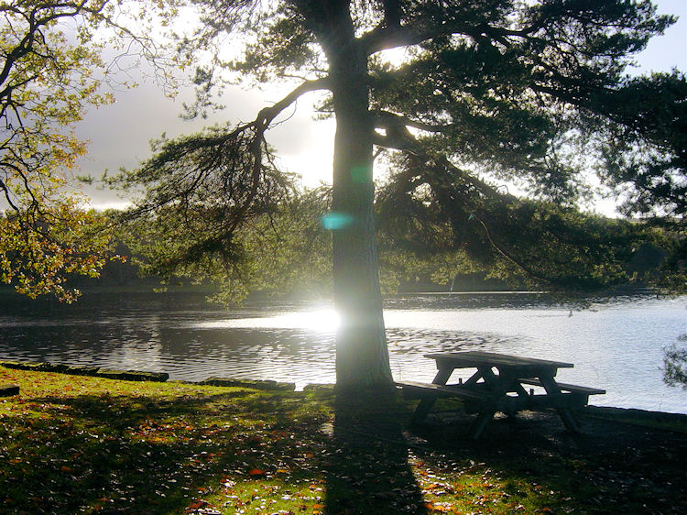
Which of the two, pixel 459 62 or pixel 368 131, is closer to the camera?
pixel 459 62

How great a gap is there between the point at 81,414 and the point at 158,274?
4161 millimetres

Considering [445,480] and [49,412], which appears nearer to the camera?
[445,480]

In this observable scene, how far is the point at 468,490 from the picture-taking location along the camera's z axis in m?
5.78

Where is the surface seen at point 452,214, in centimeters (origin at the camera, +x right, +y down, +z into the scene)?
(260, -102, 1423)

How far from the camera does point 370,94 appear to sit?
38.7ft

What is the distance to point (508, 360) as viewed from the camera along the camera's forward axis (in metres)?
8.14

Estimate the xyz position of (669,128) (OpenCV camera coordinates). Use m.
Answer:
(4.69, -1.85, 8.54)

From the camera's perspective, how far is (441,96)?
9.68 metres

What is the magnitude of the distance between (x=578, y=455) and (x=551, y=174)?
5.73 meters

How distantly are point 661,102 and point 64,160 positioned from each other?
13.9 m

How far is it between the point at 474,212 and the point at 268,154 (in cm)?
479

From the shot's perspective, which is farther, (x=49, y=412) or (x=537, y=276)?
(x=537, y=276)

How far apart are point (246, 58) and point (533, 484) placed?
10.00 metres

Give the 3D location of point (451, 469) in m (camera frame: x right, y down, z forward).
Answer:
(1.18, 2.32, 6.50)

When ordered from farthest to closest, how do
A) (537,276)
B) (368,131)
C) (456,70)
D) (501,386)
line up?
(537,276), (368,131), (456,70), (501,386)

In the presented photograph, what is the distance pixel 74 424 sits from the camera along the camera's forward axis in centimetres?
769

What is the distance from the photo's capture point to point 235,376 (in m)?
18.0

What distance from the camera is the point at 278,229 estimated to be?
1415 centimetres

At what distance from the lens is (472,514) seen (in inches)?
204

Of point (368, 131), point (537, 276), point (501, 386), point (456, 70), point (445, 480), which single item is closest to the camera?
point (445, 480)

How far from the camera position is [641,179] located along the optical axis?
29.3 ft

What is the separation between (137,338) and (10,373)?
15121 mm
